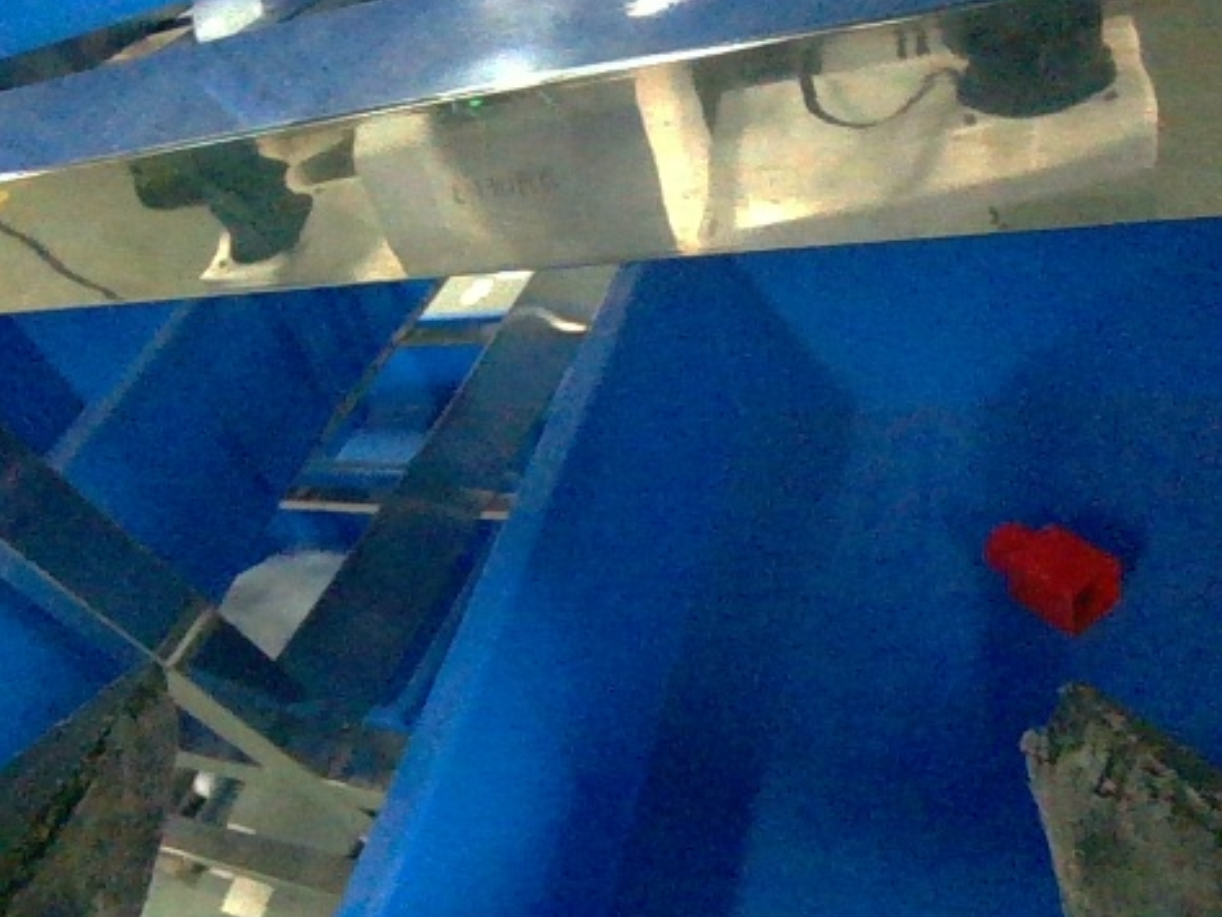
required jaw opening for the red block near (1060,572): 4.4 centimeters
